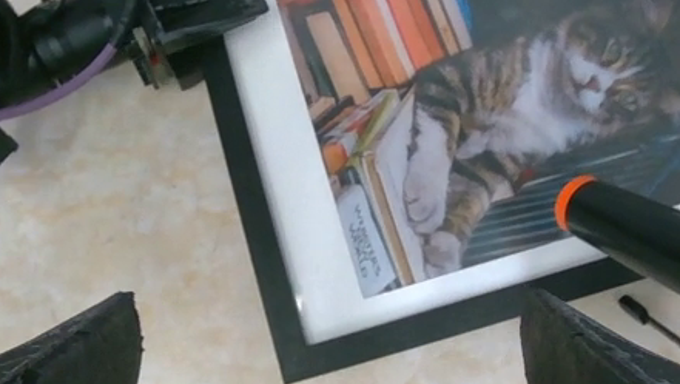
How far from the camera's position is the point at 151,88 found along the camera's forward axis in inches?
21.10

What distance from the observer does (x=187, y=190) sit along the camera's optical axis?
515 millimetres

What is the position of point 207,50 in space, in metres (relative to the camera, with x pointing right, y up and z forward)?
(-0.105, 0.113, 0.536)

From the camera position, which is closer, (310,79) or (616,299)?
(616,299)

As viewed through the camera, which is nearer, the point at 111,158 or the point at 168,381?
the point at 168,381

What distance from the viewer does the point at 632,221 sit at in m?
0.311

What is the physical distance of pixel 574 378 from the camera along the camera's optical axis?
0.114 metres

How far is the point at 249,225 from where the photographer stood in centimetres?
50.3

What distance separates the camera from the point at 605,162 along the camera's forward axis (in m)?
0.475

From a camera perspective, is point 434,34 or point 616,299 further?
point 434,34

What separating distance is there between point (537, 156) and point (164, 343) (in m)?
0.307

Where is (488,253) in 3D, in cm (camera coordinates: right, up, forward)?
(10.6, -4.4, 47.4)

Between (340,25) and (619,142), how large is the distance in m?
0.227

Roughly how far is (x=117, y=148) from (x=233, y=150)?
95mm

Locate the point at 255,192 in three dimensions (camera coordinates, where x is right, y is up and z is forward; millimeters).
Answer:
(-64, 0, 507)

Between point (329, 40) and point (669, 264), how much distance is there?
31.8cm

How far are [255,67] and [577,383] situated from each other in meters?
0.447

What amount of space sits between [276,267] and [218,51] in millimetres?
179

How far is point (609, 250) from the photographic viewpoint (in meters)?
0.326

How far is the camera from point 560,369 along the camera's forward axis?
0.122 metres

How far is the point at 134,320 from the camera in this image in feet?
0.479
